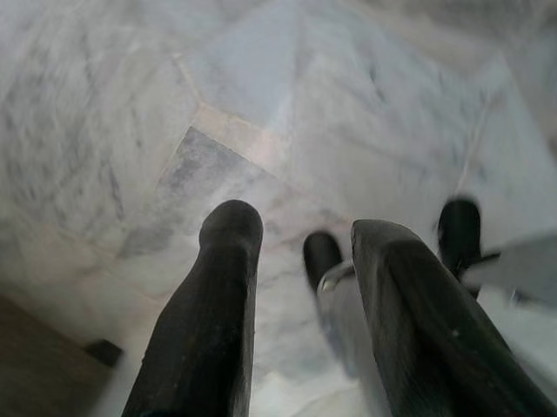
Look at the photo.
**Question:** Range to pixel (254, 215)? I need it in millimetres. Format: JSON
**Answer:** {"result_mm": 98}

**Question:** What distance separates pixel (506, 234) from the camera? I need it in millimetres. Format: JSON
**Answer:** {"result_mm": 628}

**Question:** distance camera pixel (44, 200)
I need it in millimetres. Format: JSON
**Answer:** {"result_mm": 649}

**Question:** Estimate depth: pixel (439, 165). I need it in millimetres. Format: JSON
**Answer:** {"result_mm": 623}

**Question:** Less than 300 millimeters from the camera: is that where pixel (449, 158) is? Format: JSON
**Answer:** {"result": false}

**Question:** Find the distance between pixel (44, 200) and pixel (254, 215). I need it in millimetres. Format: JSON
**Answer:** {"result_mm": 696}

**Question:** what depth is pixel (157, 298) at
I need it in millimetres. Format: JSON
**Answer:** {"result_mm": 650}

